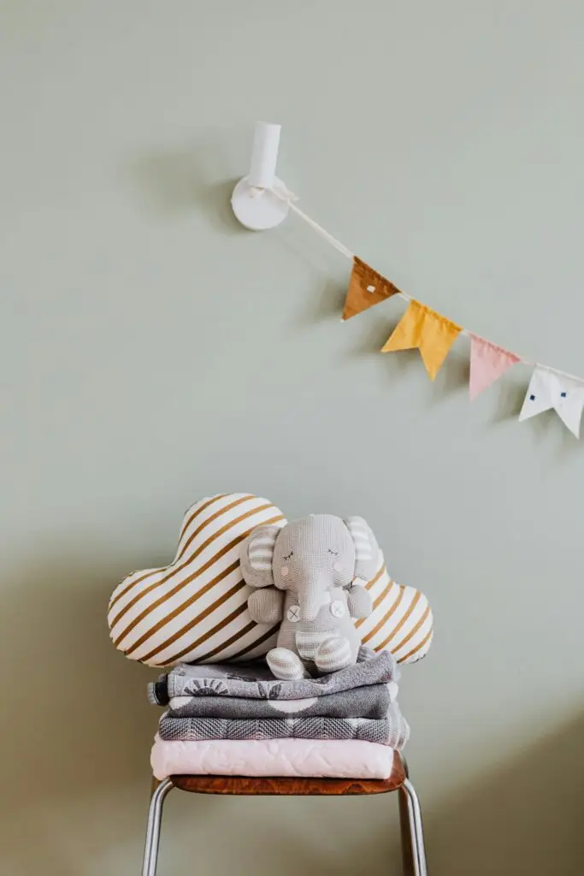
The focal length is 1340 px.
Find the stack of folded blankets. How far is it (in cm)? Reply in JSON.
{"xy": [279, 721], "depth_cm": 170.3}
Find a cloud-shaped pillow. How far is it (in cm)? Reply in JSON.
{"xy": [221, 595], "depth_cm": 185.8}
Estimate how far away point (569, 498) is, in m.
2.117
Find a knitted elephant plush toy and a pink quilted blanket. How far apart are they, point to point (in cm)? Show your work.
Knitted elephant plush toy: pixel (311, 589), depth ~ 178.7 cm
Pink quilted blanket: pixel (273, 758), depth ~ 168.5 cm
Difference across the image ~ 20.6 cm
Depth difference = 178.7 - 168.5 = 10.2 cm
Total distance = sqrt(difference across the image**2 + depth difference**2) = sqrt(20.6**2 + 10.2**2) = 23.0 cm
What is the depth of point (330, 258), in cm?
208.3
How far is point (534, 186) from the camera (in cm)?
209.4
